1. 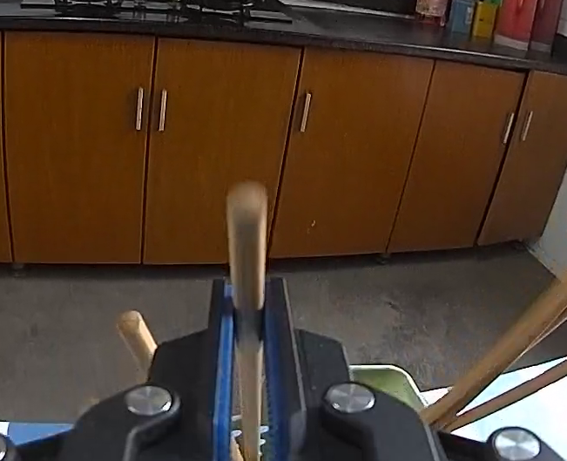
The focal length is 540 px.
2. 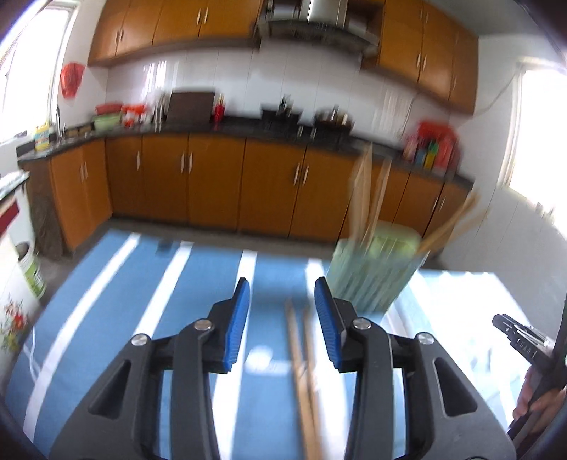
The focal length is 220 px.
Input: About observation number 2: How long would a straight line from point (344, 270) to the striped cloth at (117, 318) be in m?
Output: 0.35 meters.
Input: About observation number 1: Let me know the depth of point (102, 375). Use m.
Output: 1.22 meters.
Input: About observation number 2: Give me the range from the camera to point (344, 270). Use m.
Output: 0.28 meters.
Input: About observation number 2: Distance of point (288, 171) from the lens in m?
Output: 1.37 meters.
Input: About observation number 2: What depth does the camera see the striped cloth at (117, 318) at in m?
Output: 0.24 meters.
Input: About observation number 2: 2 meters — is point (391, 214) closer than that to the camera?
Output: Yes.
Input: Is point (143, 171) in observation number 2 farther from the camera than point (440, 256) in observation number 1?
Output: No.
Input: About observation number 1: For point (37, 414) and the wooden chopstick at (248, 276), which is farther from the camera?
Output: Point (37, 414).
